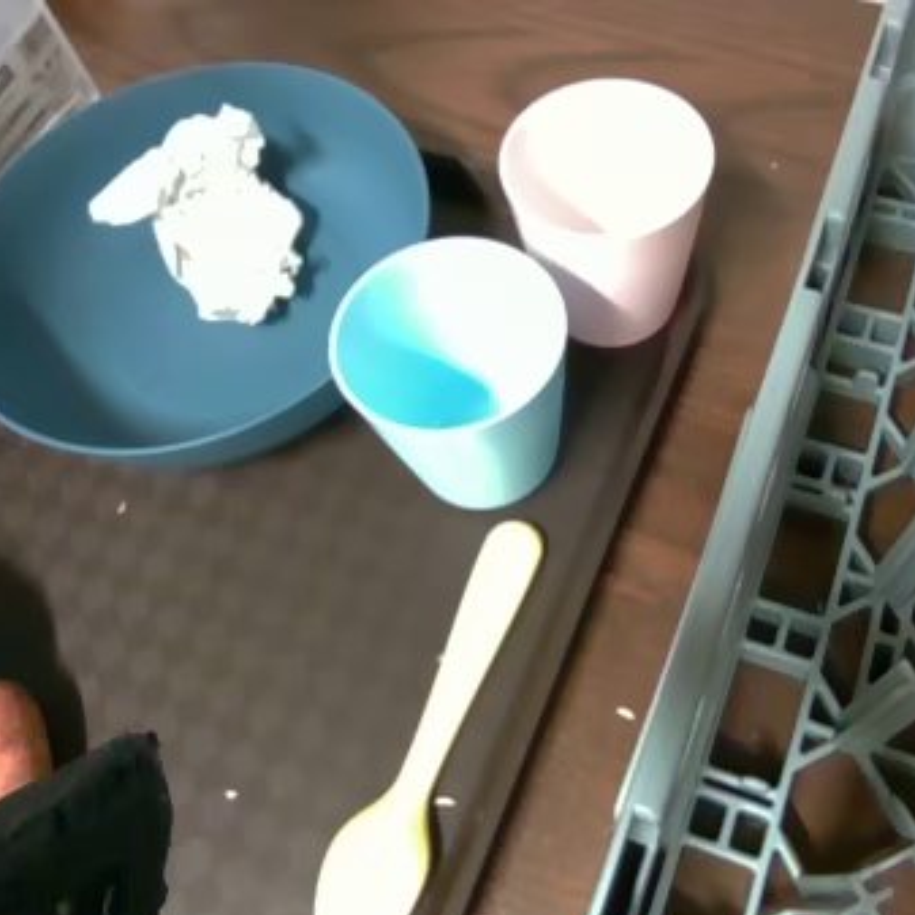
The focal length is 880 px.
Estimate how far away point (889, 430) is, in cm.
33.7
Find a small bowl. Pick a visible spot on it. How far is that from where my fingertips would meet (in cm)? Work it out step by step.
Where the fingertips would meet: pixel (581, 808), depth ~ 9.5 cm
Small bowl: pixel (123, 381), depth ~ 38.1 cm
Forward = object depth - fingertip depth = 38.1 - 9.5 = 28.6 cm
Right of the fingertips ~ -19.9 cm
Down from the fingertips ~ -8.0 cm
Total distance = sqrt(forward**2 + right**2 + down**2) = sqrt(28.6**2 + (-19.9)**2 + (-8.0)**2) = 35.7 cm
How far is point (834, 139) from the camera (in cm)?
41.6
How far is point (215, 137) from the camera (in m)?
0.383
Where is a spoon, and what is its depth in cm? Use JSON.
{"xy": [378, 853], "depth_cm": 29.1}
